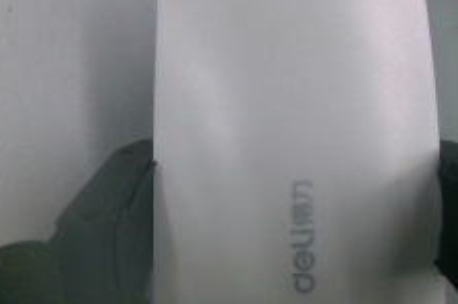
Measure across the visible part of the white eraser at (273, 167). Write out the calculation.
True span ≈ 5.0 cm
Edge pixels: (158, 167), (436, 167)
Span in pixels = 436 - 158 = 278 px
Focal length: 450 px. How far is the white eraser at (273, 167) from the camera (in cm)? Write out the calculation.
Distance = focal length × true span / span in pixels = 450 × 5.0 / 278 = 8.1 cm
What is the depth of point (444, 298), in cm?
7.9
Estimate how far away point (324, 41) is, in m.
0.08
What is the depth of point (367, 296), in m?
0.08
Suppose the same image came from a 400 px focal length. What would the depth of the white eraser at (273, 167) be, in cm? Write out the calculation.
Distance = focal length × true span / span in pixels = 400 × 5.0 / 278 = 7.2 cm
